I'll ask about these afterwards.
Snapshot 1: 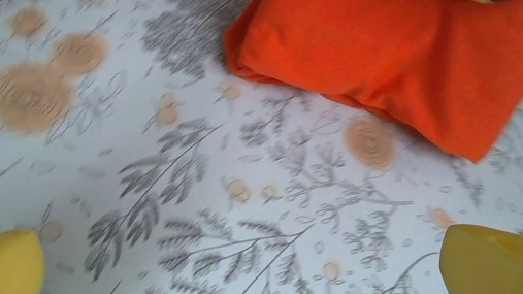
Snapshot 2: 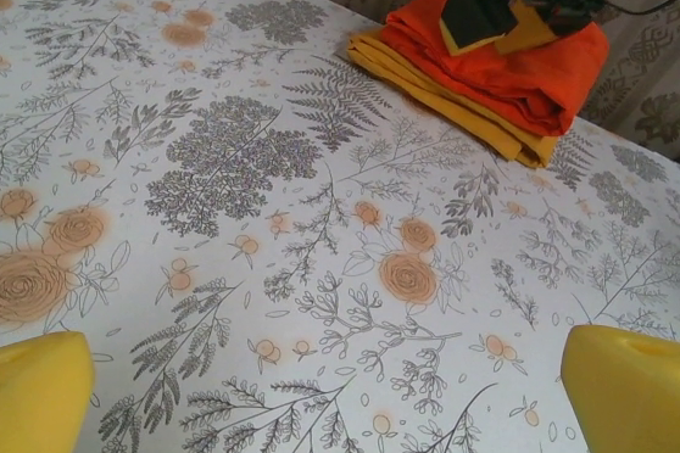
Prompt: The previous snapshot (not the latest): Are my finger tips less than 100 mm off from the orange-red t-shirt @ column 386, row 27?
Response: no

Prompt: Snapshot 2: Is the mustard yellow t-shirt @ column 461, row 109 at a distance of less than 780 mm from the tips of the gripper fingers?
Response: yes

